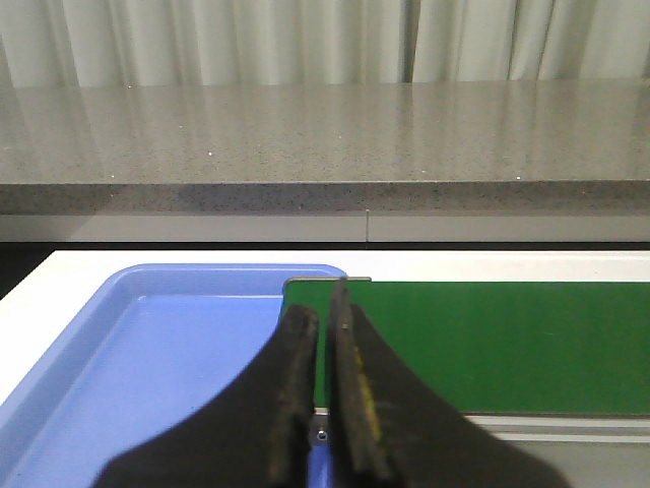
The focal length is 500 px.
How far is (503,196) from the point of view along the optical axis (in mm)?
595

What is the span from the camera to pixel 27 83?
1.18 m

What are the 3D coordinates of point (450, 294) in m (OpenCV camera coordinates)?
(0.106, 0.062, 0.424)

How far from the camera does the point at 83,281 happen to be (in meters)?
0.58

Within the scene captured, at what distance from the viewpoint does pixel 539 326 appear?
1.253ft

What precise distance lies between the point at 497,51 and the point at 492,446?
45.59 inches

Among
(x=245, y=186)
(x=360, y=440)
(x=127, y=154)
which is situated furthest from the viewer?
(x=127, y=154)

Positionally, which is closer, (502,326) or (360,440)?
(360,440)

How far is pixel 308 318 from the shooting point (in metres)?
0.11

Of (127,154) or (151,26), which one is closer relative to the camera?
(127,154)

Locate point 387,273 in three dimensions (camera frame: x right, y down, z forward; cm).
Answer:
(7.3, 6.2, 58.9)

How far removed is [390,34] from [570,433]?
951mm

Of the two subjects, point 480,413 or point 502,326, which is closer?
point 480,413

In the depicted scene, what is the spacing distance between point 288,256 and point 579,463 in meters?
0.38

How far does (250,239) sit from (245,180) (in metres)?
0.08

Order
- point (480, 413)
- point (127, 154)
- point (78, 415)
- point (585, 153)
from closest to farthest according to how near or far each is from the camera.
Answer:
point (480, 413) → point (78, 415) → point (585, 153) → point (127, 154)

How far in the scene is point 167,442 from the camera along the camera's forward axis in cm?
6.4

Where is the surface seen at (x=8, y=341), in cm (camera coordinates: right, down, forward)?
(-30.8, 11.6, 48.8)

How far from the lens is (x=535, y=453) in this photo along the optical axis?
311 millimetres

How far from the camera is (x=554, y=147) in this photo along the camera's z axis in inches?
27.41

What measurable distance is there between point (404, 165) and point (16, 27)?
0.99 meters

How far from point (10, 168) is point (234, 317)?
0.40m

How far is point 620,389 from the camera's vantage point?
1.058 feet
